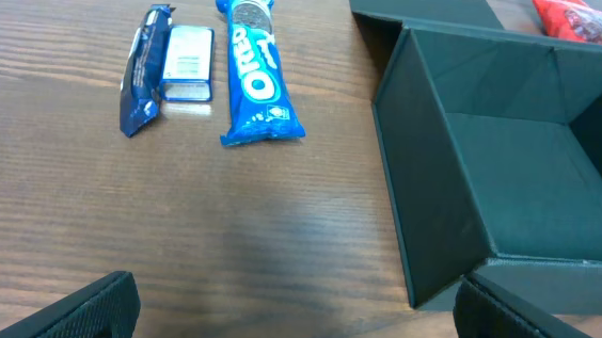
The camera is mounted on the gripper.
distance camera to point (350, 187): 25.8 cm
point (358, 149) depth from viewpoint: 28.1 cm
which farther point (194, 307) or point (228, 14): point (228, 14)
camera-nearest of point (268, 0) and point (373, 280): point (373, 280)
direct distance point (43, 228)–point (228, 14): 22.8 cm
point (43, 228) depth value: 20.5 cm
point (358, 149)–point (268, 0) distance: 17.4 cm
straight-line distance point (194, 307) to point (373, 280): 10.7 cm
